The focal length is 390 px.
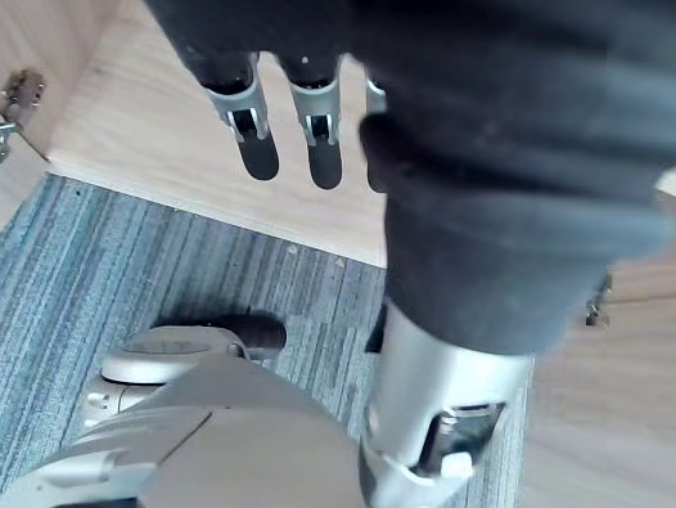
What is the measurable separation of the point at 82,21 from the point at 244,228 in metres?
0.32

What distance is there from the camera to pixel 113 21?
573 mm

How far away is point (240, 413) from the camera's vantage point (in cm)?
19.9

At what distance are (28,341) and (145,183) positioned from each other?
0.25 m

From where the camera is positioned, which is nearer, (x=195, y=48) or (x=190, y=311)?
(x=195, y=48)

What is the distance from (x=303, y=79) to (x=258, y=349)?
1.627 feet

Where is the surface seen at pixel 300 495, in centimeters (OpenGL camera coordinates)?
(-1.2, -8.1, -13.3)

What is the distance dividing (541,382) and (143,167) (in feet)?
2.39

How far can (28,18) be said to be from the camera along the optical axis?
410 mm

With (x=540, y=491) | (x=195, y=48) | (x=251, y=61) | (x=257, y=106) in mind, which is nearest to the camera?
(x=195, y=48)

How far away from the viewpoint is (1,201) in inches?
19.14

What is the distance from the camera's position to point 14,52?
1.341 feet

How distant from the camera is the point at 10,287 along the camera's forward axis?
545 millimetres

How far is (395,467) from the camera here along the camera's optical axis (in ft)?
0.24

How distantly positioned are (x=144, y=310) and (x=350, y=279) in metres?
0.31

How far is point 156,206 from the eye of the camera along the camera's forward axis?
0.61 m

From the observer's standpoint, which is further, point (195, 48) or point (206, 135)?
point (206, 135)

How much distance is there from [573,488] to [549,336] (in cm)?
72.7

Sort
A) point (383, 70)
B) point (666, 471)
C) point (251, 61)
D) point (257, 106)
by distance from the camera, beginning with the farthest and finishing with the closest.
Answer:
point (666, 471), point (257, 106), point (251, 61), point (383, 70)

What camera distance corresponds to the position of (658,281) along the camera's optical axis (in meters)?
0.50

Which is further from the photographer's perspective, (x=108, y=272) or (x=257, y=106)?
(x=108, y=272)

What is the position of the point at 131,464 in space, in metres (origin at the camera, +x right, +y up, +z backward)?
(-0.077, -0.080, -0.155)

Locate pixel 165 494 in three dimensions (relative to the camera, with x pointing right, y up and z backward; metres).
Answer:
(-0.057, -0.080, -0.135)
